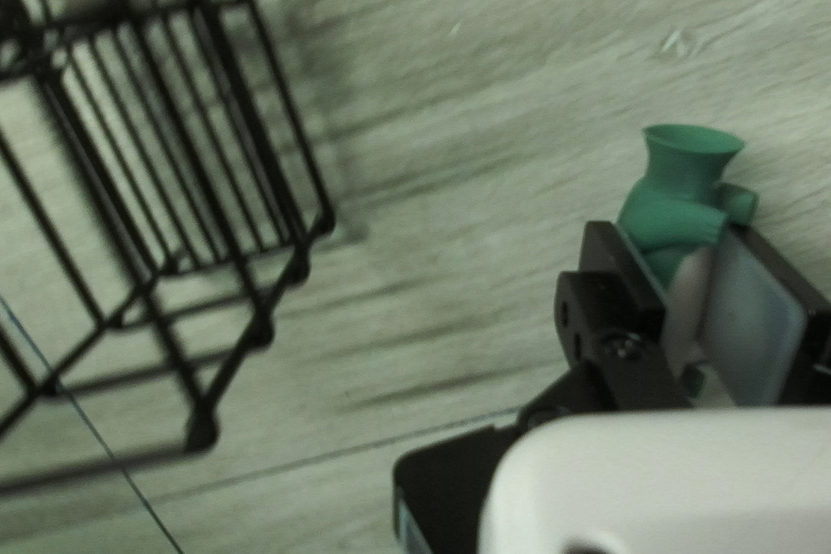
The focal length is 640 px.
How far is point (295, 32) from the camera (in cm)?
17.1
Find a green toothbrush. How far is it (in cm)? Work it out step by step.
Location: (673, 209)
Opposite edges: (622, 231), (742, 141)
Size in the image = sqrt((742 - 622)^2 + (231 - 141)^2) = 150 px
Real size ≈ 3.4 cm
Distance from the camera = focal length * real size / size in the image = 640 * 3.4 / 150 = 14.5 cm
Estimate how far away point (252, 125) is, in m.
0.179
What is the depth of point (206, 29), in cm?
17.2
